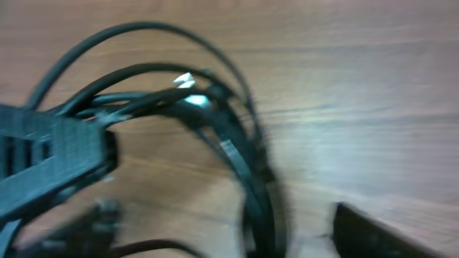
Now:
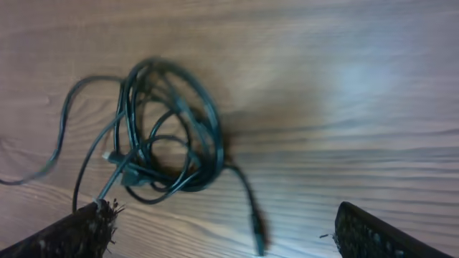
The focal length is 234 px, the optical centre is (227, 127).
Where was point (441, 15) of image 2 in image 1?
[367, 54]
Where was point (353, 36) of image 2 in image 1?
[326, 62]
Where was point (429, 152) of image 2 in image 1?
[369, 121]
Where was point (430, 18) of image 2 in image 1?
[362, 55]
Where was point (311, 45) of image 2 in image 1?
[304, 65]
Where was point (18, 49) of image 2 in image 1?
[113, 62]
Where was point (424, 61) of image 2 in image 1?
[361, 75]
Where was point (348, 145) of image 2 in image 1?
[325, 118]
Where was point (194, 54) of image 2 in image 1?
[236, 68]
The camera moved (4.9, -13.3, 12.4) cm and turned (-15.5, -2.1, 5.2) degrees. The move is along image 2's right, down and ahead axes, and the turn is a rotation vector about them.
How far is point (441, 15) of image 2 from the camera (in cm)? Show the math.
Match in image 1: (367, 54)
Lens distortion: small
Without the rotation = (367, 54) rotated by (15.5, 2.1, -5.2) degrees = (389, -43)
Parallax in y = -43 − 15 = -58 px
Pixels from centre = -43 − 127 = -170 px
Depth = (focal length × move down − pixels from centre × move ahead) ÷ parallax = (234 × (-13.3) − (-170) × 12.4) ÷ (-58) = (-3112.2 − (-2108)) ÷ (-58) = -1004.2 ÷ (-58) = 17.3 cm
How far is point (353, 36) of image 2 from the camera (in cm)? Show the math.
Match in image 1: (326, 62)
Lens distortion: small
Without the rotation = (326, 62) rotated by (15.5, 2.1, -5.2) degrees = (340, -27)
Parallax in y = -27 − 36 = -63 px
Pixels from centre = -27 − 127 = -154 px
Depth = (focal length × move down − pixels from centre × move ahead) ÷ parallax = (234 × (-13.3) − (-154) × 12.4) ÷ (-63) = (-3112.2 − (-1909.6)) ÷ (-63) = -1202.6 ÷ (-63) = 19.1 cm
